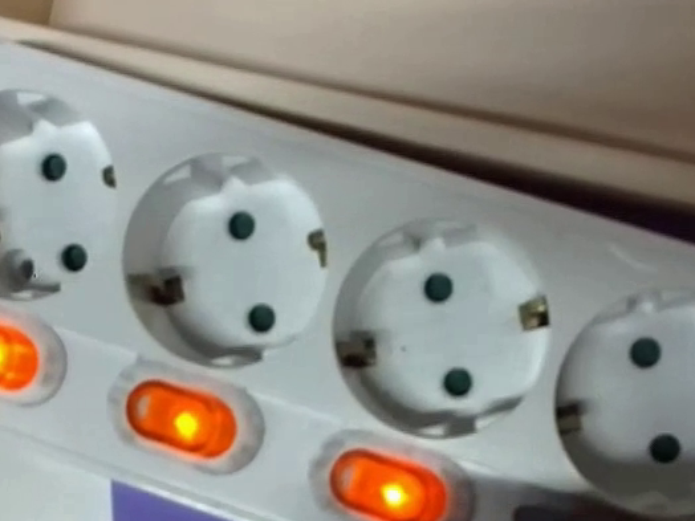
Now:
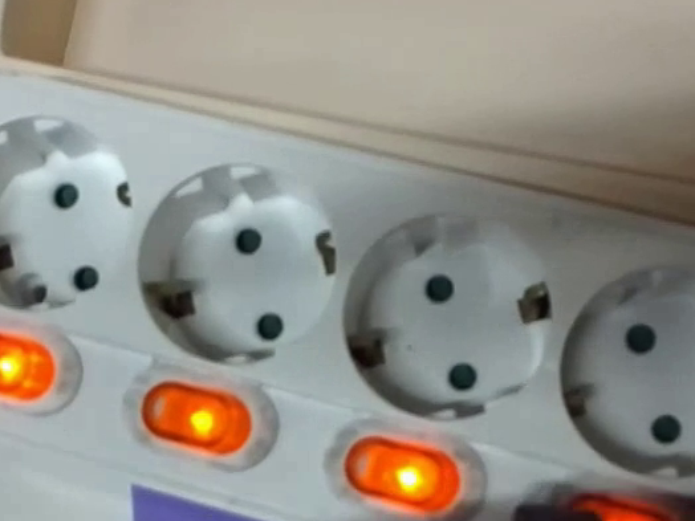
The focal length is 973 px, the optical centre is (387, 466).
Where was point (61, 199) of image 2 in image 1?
[48, 170]
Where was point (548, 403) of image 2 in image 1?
[542, 418]
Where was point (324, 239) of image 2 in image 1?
[316, 236]
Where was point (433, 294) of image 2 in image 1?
[431, 294]
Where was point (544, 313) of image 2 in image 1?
[545, 323]
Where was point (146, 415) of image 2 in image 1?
[130, 413]
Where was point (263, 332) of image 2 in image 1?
[254, 323]
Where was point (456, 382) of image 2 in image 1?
[451, 388]
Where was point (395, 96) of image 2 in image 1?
[404, 66]
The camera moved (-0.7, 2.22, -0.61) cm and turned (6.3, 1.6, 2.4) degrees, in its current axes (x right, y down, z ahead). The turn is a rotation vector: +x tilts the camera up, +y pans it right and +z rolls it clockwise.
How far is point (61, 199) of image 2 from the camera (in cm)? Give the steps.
Match in image 1: (48, 170)
Lens distortion: small
With the camera's turn undone = (48, 170) rotated by (-6.3, -1.6, -2.4) degrees = (17, 296)
Disparity in y = 296 − 199 = 97 px
Pixels from centre = 296 − 466 = -170 px
Depth = (focal length × move down − pixels from centre × move ahead) ÷ disparity = (973 × 2.22 − (-170) × (-0.61)) ÷ 97 = (2160.06 − 103.7) ÷ 97 = 2056.36 ÷ 97 = 21.2 cm
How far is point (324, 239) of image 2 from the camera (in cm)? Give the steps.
Match in image 1: (316, 236)
Lens distortion: small
With the camera's turn undone = (316, 236) rotated by (-6.3, -1.6, -2.4) degrees = (283, 350)
Disparity in y = 350 − 239 = 111 px
Pixels from centre = 350 − 466 = -116 px
Depth = (focal length × move down − pixels from centre × move ahead) ÷ disparity = (973 × 2.22 − (-116) × (-0.61)) ÷ 111 = (2160.06 − 70.76) ÷ 111 = 2089.3 ÷ 111 = 18.8 cm
